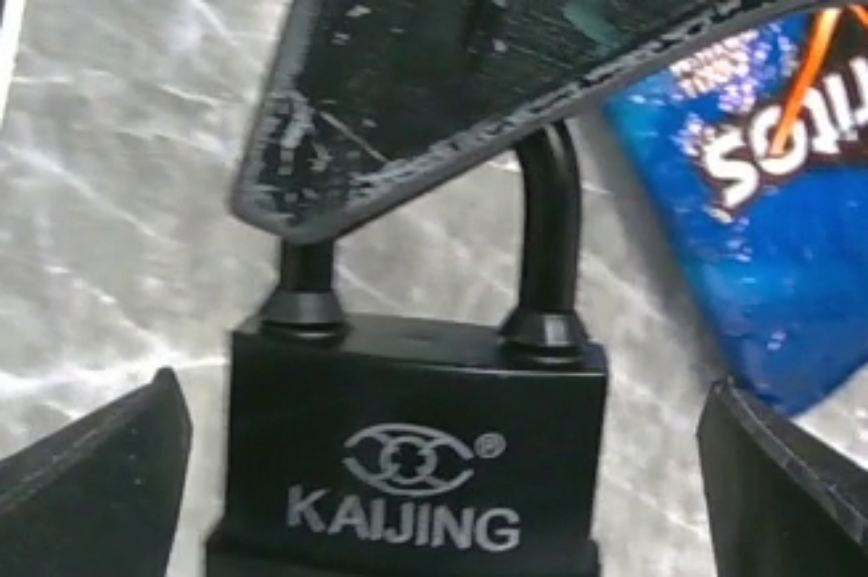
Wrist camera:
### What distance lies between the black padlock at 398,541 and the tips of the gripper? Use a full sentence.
The black padlock at 398,541 sits 0.021 meters from the gripper's fingertips.

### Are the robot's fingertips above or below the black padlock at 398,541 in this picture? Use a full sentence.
The robot's fingertips appear above the black padlock at 398,541 in the picture.

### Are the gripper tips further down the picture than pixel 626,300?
Yes.

